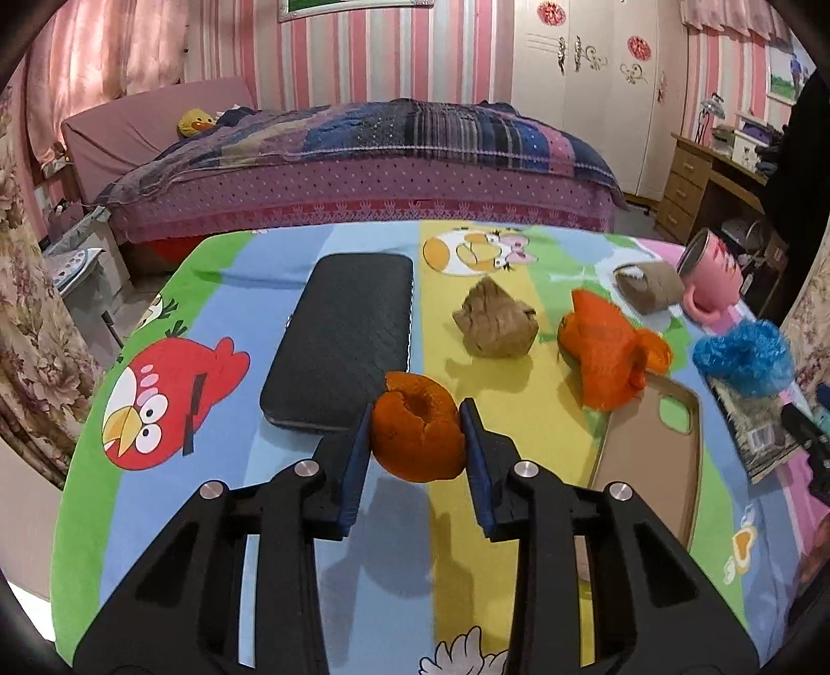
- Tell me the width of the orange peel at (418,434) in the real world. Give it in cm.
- I'd say 2.9 centimeters.
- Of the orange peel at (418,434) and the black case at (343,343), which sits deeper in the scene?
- The black case, by depth.
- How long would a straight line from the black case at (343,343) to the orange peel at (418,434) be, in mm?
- My estimate is 104 millimeters.
